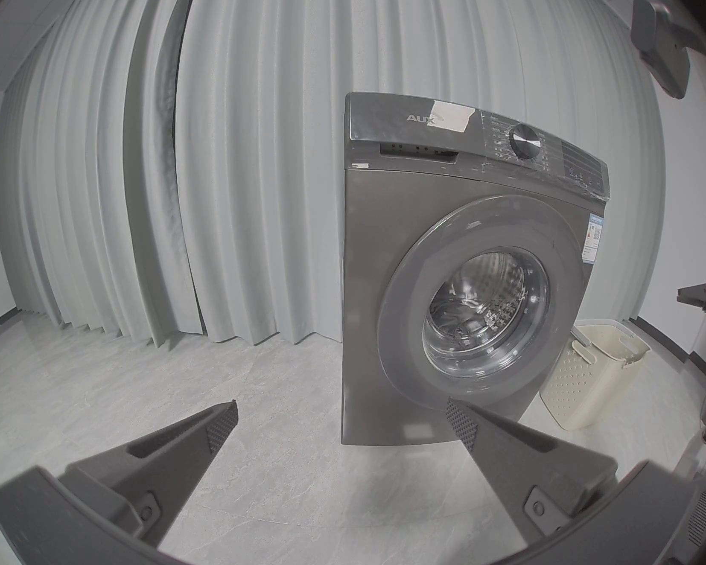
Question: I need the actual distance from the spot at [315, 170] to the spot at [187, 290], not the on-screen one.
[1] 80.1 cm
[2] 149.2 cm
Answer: [1]

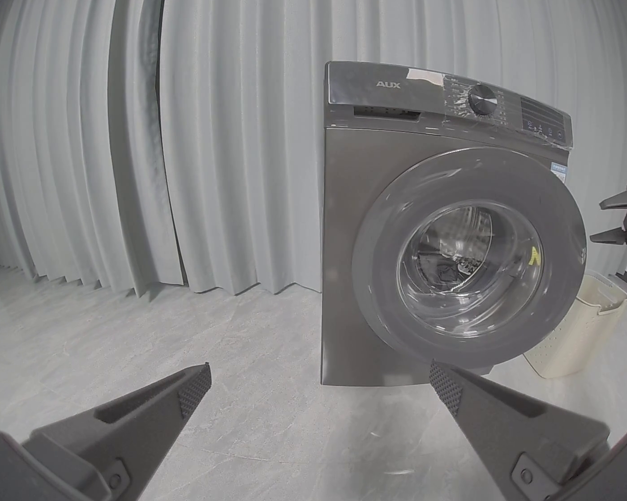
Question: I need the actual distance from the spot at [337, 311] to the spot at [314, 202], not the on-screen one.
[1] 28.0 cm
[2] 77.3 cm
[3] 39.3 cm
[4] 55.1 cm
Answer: [4]

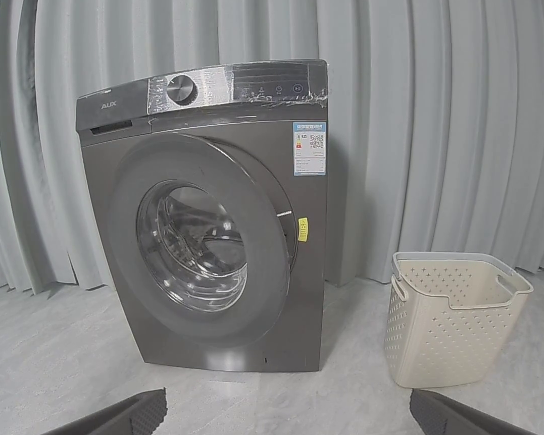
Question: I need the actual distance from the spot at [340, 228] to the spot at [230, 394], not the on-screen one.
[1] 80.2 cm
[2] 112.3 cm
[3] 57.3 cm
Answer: [1]

